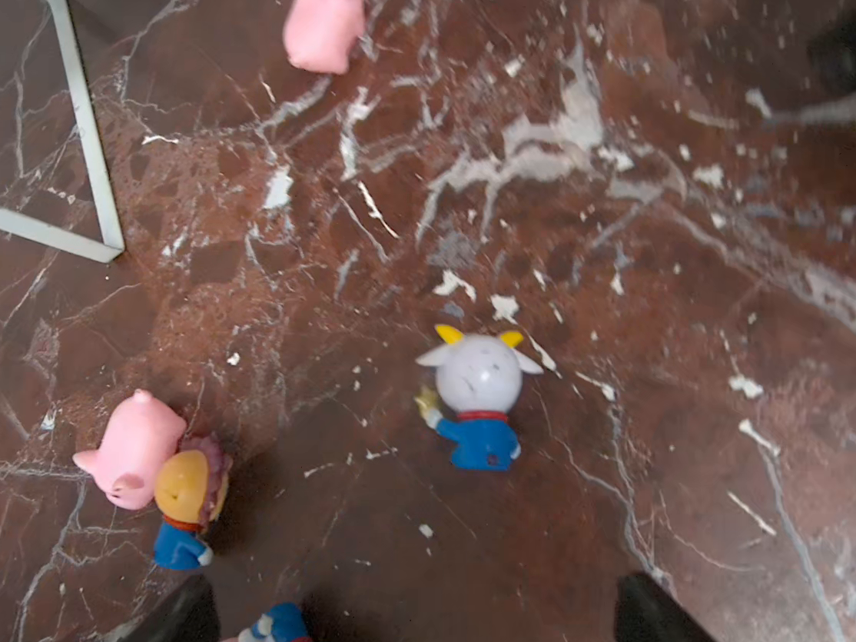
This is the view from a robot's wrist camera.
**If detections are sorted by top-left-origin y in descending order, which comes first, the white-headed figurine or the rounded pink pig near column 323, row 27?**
the white-headed figurine

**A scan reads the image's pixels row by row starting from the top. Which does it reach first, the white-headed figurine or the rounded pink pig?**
the rounded pink pig

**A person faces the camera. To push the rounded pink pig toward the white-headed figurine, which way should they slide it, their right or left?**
left

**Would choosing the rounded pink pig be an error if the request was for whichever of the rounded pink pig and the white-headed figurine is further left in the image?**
no

